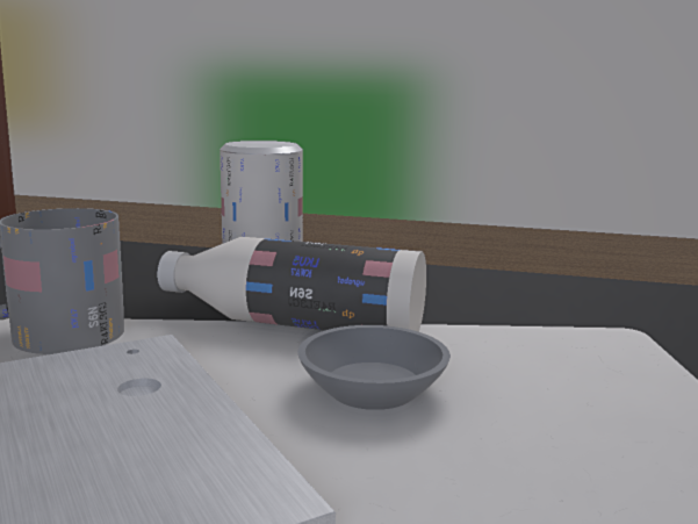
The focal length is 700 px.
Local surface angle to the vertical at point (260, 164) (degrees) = 0
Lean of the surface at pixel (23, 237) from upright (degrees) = 0
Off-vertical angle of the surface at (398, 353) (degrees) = 40
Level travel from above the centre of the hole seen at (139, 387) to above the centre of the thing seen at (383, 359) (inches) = 5
